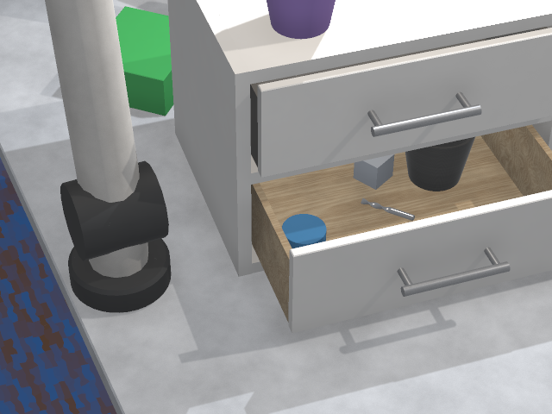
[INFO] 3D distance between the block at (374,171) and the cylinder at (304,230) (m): 0.13
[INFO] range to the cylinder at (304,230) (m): 1.53
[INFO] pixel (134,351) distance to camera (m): 1.45
